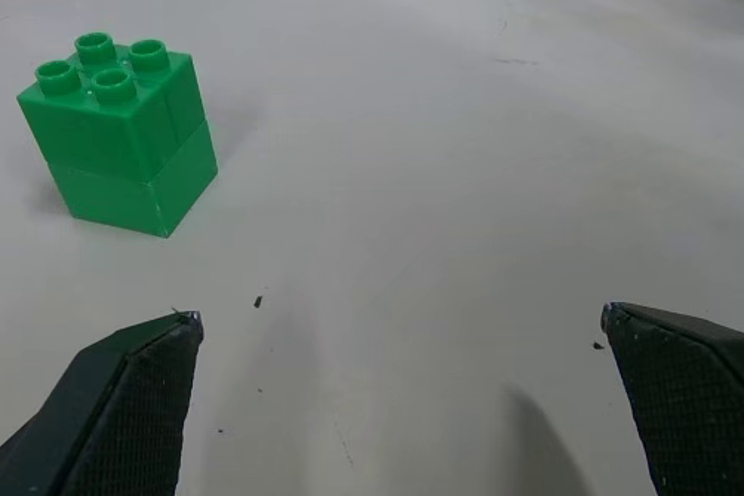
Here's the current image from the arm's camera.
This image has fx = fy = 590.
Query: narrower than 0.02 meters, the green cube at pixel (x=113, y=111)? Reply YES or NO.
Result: NO.
